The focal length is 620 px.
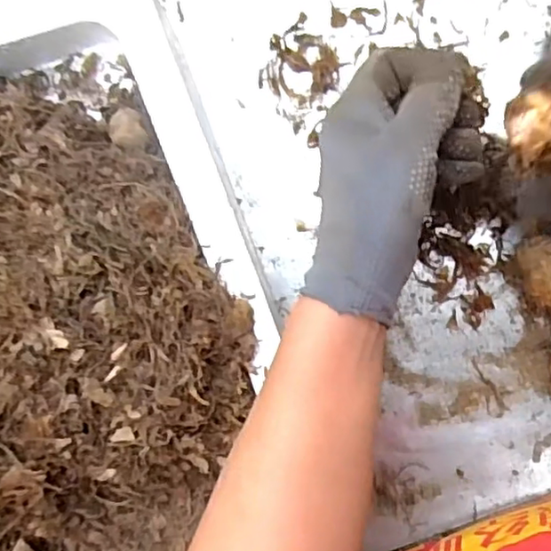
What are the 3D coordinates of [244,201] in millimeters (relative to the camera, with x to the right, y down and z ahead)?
(-15, -44, 416)

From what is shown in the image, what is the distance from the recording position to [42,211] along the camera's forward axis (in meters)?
0.36

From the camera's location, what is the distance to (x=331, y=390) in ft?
0.97

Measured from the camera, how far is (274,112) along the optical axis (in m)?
0.42

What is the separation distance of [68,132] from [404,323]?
0.22 m

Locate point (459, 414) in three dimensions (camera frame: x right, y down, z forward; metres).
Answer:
(0.124, 0.094, 0.390)

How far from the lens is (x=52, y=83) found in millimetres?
408

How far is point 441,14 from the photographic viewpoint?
0.41 meters

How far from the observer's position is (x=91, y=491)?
0.34 m

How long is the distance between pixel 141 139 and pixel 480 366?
24.6 cm

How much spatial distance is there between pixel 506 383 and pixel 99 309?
25.1 cm

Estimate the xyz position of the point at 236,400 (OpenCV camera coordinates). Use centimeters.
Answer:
(-1.9, 7.3, 35.7)

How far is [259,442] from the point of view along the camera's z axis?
0.30m

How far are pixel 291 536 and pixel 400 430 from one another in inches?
5.32

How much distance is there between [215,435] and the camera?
356mm

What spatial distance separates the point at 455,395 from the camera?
1.286 ft
